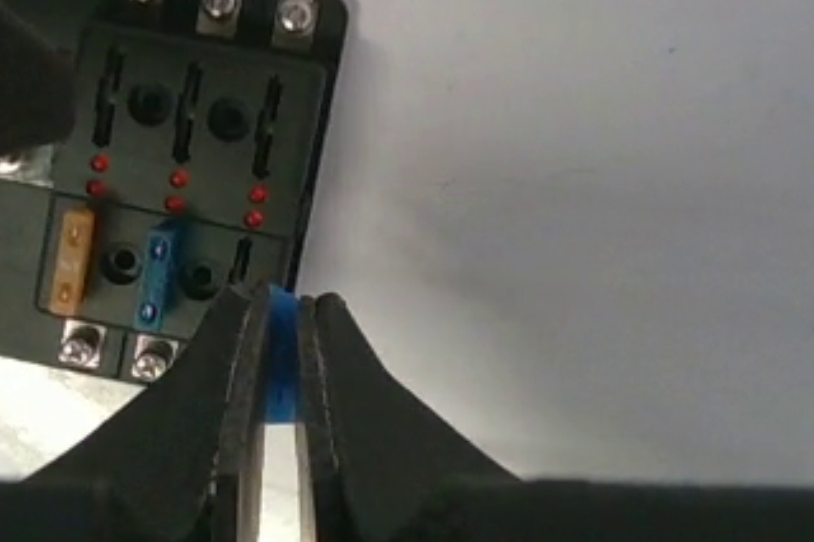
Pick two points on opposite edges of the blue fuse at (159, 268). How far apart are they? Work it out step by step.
Real size ≈ 2.2 cm
Edge pixels: (150, 332), (167, 221)
Size in pixels = √((167 − 150)² + (332 − 221)²) = 112 px
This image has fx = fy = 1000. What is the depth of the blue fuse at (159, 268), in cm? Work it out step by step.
Depth = focal length × real size / size in pixels = 1000 × 2.2 / 112 = 19.6 cm
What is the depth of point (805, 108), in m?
0.190
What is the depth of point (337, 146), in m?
0.199
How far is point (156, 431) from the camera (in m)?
0.090
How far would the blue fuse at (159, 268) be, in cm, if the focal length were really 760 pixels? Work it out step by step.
Depth = focal length × real size / size in pixels = 760 × 2.2 / 112 = 14.9 cm
